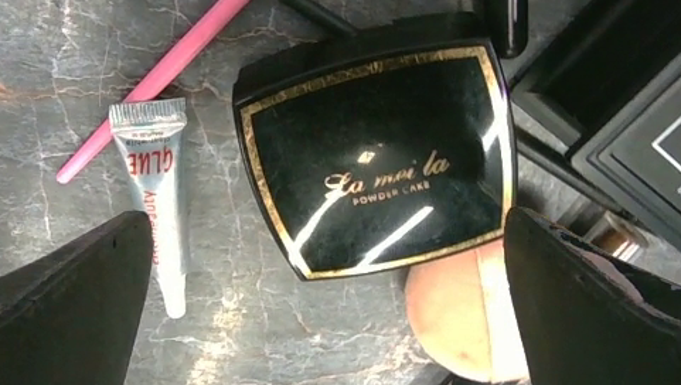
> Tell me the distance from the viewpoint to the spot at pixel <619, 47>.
about 15 centimeters
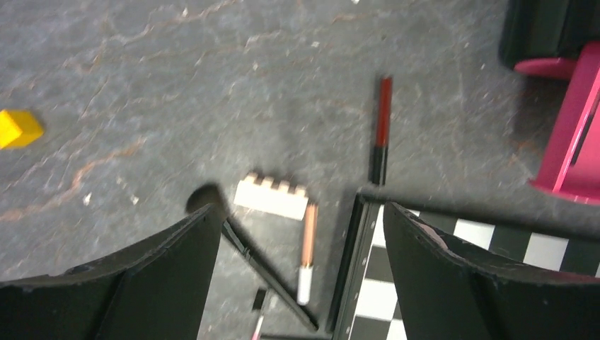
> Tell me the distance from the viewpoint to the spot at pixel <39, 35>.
about 28 centimeters
